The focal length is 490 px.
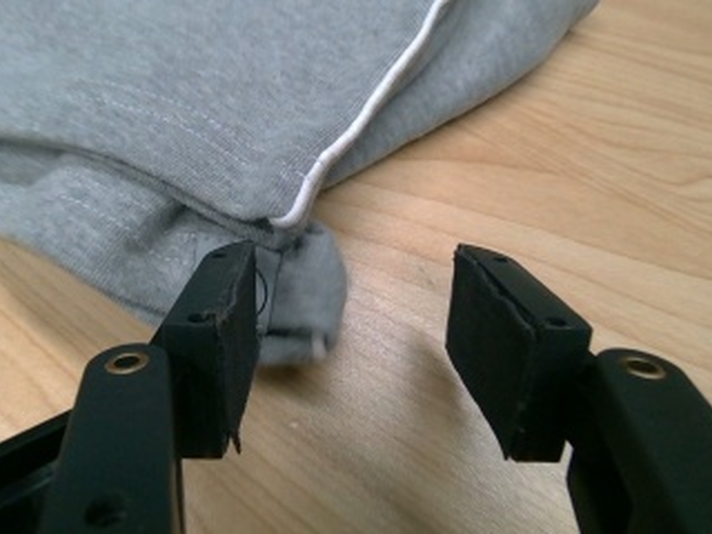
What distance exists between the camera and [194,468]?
0.10 metres

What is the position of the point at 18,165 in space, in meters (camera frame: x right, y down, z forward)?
(-0.092, -0.028, 0.124)

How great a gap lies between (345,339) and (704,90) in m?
0.16

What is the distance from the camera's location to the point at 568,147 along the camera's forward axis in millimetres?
156

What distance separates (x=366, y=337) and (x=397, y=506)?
0.122ft

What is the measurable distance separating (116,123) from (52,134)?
1.8 centimetres

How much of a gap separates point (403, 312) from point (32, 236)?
0.299ft

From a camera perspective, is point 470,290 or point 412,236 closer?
point 470,290

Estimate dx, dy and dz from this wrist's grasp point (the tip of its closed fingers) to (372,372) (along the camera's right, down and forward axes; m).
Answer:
(0.004, 0.018, 0.000)

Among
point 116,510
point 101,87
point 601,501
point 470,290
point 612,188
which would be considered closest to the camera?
point 116,510

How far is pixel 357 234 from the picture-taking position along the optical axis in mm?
133

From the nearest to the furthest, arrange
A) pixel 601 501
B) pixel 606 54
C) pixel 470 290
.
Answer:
1. pixel 601 501
2. pixel 470 290
3. pixel 606 54

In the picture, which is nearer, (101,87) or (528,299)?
(528,299)

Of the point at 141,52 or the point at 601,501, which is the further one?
the point at 141,52

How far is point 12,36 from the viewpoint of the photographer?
0.14 meters

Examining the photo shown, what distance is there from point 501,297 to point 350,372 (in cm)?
4.4

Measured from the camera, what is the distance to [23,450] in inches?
2.26

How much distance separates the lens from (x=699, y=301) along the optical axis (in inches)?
5.13

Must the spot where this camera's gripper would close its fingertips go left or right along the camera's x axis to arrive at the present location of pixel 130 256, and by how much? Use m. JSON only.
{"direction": "left", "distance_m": 0.045}

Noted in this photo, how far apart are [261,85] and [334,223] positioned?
1.63 inches

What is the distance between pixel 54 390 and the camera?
4.08 inches

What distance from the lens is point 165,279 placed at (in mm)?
96

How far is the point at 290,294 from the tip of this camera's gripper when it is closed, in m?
0.02

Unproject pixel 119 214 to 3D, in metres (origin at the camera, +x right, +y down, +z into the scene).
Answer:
(-0.055, -0.012, 0.108)

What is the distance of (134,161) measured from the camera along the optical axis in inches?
4.24

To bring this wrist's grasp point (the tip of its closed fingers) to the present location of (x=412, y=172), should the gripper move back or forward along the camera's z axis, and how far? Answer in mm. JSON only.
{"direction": "forward", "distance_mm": 33}

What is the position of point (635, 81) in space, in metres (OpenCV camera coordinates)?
(0.096, -0.065, 0.176)
